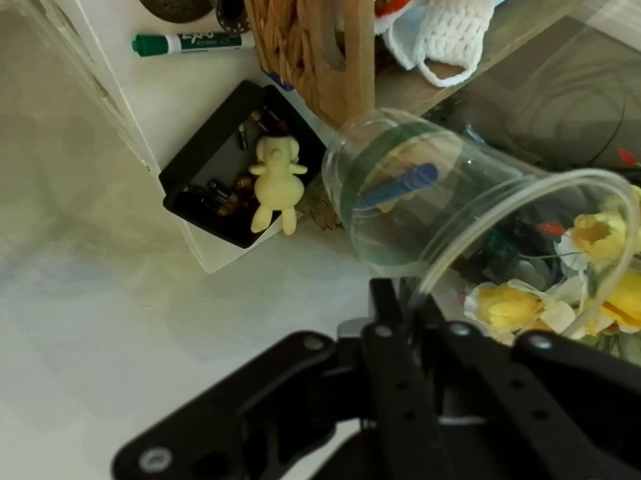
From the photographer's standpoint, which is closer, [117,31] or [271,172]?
[117,31]

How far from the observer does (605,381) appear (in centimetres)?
10.5

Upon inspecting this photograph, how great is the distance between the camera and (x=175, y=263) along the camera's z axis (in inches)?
30.25

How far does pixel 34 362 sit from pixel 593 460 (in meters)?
0.777

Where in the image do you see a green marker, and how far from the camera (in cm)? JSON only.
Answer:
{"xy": [195, 43], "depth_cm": 45.8}

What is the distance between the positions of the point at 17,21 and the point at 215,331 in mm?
984

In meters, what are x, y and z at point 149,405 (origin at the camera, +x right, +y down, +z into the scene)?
(-0.232, 0.224, 0.657)

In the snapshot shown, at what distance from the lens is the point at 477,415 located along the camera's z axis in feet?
0.331

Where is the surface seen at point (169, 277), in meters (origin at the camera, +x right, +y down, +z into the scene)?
(-0.234, 0.058, 0.757)

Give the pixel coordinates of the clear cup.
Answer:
(378, 250)

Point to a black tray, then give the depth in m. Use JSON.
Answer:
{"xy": [201, 157], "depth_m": 0.527}

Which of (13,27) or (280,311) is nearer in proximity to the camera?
(280,311)

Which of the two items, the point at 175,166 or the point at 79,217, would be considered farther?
the point at 79,217

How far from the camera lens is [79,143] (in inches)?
36.43

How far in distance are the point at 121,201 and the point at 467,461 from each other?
0.847 meters

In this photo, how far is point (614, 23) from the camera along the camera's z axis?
0.515m

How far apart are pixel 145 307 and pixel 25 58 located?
0.735 metres

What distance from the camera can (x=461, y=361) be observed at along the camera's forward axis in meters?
0.111

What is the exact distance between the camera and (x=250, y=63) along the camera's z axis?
1.731 feet

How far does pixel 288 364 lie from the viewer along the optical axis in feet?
0.362
